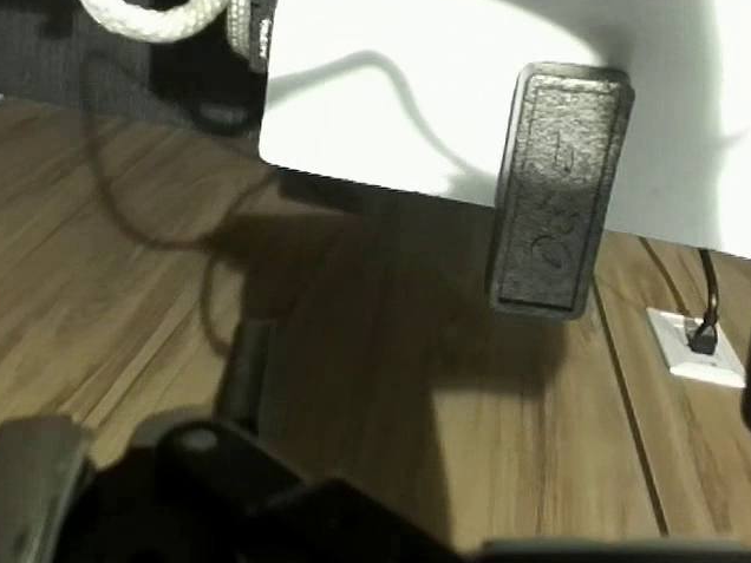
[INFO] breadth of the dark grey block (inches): 2.1
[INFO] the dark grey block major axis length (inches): 5.0
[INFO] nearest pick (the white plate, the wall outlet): white plate
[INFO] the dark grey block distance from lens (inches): 16.4
